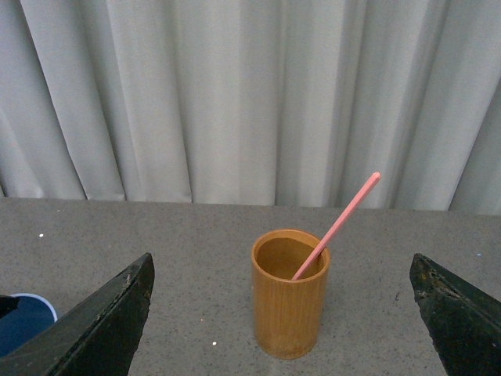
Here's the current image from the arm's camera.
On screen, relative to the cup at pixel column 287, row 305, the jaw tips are higher.
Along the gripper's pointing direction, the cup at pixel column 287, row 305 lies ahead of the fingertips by 13.6 centimetres.
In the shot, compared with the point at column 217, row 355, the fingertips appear higher.
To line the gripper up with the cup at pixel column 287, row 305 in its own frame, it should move 2.8 centimetres right and 18.4 centimetres down.
